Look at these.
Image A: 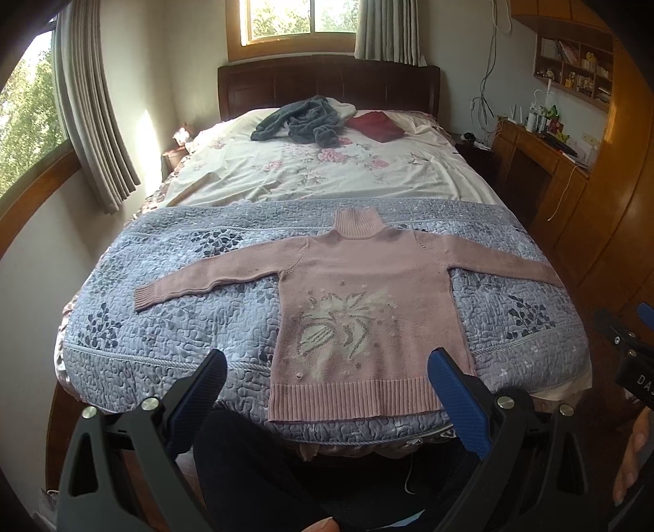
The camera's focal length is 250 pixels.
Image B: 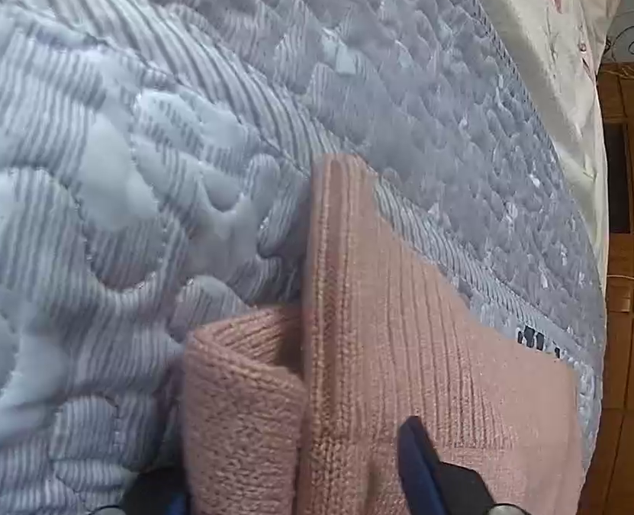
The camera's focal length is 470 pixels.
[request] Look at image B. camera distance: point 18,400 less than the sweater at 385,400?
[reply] yes
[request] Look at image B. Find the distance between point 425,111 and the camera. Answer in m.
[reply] 0.21 meters
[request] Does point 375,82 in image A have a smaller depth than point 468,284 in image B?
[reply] no
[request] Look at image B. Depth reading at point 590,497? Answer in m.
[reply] 1.38 meters
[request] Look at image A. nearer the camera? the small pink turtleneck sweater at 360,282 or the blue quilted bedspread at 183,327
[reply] the blue quilted bedspread
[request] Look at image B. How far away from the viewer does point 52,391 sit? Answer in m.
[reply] 0.07 meters
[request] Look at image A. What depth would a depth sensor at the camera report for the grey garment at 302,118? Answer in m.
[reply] 1.34 meters
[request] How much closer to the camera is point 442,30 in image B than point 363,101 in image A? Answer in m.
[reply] 1.39 meters
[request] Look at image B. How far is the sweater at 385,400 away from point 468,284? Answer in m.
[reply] 0.15 meters
